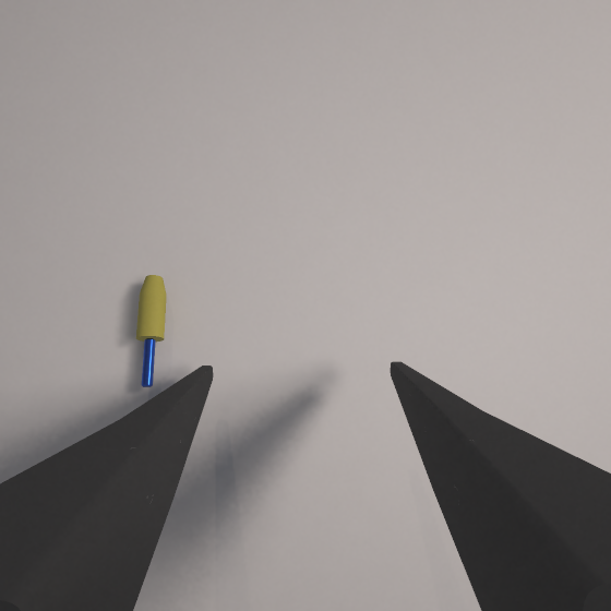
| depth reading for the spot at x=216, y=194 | 0.19 m |
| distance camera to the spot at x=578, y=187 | 0.24 m |
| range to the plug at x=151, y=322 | 0.16 m |
